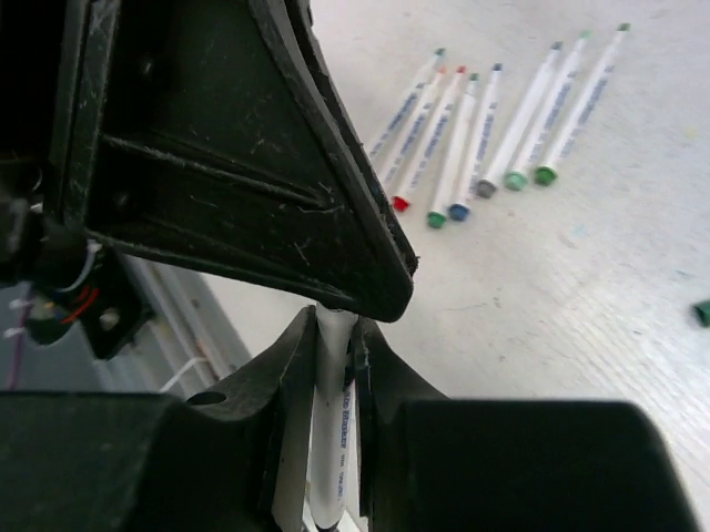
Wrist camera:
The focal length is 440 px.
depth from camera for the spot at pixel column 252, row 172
9.9 cm.

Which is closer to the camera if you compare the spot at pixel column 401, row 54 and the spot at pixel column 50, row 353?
The spot at pixel column 401, row 54.

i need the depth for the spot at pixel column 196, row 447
4.3 cm.

